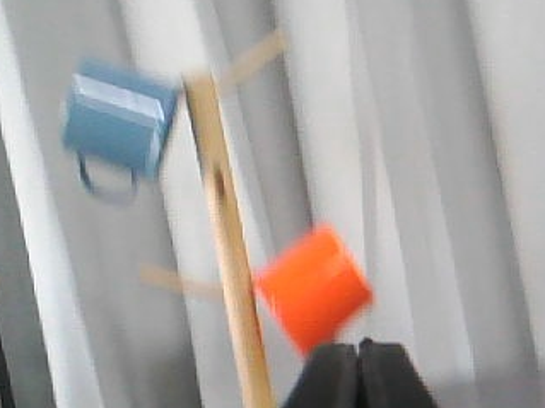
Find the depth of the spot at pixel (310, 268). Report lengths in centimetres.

It's roughly 60.0 cm from the lens.

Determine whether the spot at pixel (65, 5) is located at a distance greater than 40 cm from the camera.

yes

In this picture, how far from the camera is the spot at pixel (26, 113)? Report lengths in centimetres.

The camera is 77.2 cm from the spot at pixel (26, 113).

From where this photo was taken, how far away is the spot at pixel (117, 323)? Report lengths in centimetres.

The depth is 82.0 cm.

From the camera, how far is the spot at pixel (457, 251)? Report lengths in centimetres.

Somewhere near 76.1 cm.

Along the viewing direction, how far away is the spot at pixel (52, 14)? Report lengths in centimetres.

Estimated at 77.6 cm.

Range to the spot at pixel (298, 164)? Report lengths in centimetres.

78.4 cm from the camera.

